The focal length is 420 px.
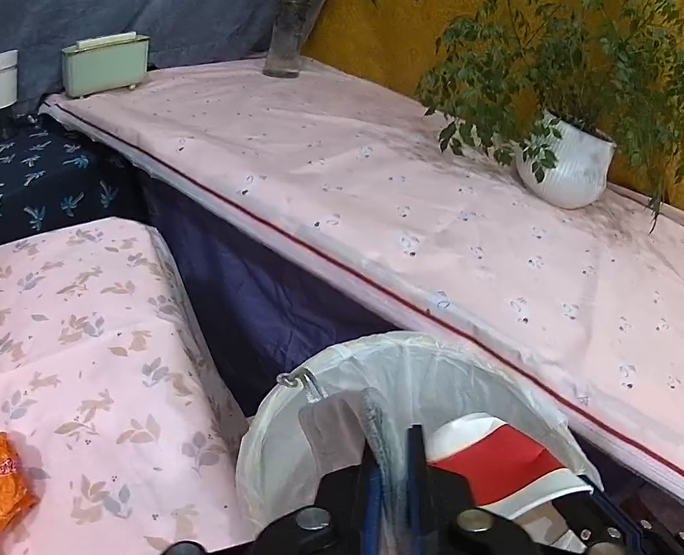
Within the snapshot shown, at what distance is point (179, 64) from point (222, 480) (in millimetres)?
1114

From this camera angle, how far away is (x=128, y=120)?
589 mm

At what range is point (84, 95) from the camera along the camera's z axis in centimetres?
72.4

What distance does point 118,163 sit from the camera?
0.709 m

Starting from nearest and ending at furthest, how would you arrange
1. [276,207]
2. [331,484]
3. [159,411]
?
[331,484] → [159,411] → [276,207]

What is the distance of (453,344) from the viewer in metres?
0.346

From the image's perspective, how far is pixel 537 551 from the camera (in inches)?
2.32

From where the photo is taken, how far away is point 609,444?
0.283 meters

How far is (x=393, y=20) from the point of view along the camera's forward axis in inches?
36.44

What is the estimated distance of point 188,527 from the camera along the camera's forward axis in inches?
8.13

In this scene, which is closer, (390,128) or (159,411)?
(159,411)

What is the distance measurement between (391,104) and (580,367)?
0.794m

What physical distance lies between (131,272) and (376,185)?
31.4 centimetres

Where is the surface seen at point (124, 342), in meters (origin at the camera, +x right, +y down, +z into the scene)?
(-0.177, 0.047, 0.307)

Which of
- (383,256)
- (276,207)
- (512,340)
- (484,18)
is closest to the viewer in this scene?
(512,340)

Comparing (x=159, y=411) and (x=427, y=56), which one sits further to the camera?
(x=427, y=56)

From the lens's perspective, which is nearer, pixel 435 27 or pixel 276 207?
pixel 276 207

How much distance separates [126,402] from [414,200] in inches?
15.82

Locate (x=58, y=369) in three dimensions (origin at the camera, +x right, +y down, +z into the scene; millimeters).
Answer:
(-229, 64, 277)

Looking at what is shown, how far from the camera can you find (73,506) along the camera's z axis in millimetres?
199

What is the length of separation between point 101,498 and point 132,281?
0.692 ft

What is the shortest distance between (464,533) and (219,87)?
0.953 m

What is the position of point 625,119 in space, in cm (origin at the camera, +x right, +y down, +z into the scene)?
(35.8, -22.1, 43.4)
